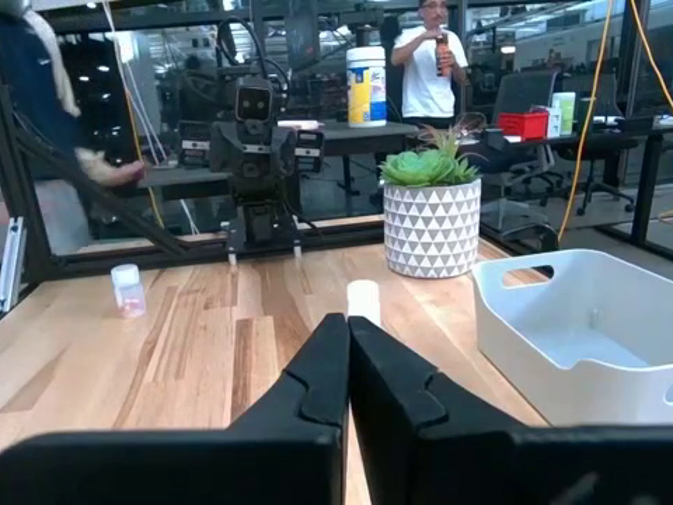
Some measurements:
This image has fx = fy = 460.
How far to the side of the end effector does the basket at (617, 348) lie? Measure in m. 0.282 m to the right.
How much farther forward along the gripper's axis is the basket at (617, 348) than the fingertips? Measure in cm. Looks like 27.2 cm.
